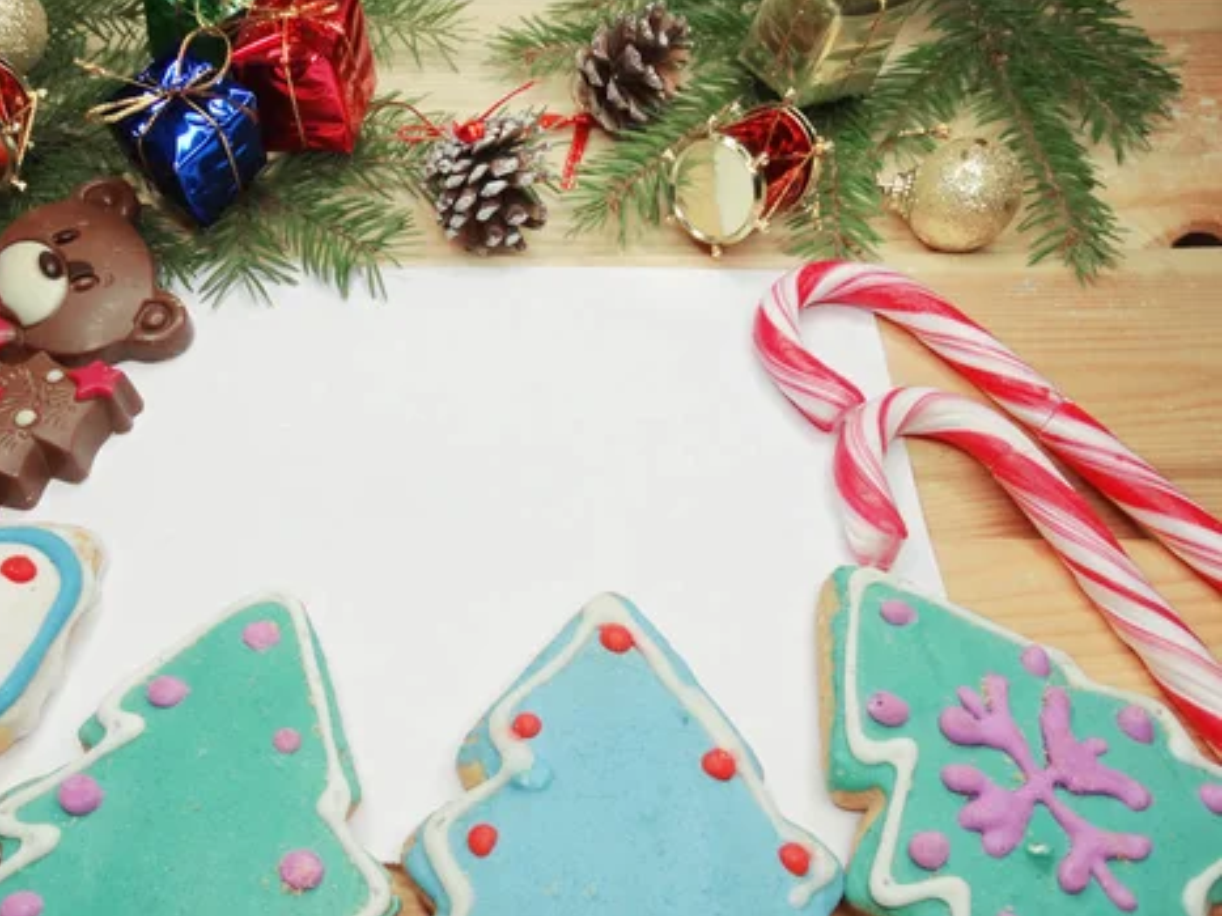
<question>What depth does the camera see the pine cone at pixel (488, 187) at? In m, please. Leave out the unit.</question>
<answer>0.480</answer>
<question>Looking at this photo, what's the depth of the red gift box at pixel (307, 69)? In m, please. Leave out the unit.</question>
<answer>0.478</answer>
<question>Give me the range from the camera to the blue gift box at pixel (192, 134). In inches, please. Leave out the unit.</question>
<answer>18.5</answer>
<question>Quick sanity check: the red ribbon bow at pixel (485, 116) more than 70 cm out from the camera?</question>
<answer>nope</answer>
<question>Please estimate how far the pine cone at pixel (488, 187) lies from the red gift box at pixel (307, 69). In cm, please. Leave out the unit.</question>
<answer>5.3</answer>
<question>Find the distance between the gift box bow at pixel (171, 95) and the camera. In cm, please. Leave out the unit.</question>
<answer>47.0</answer>
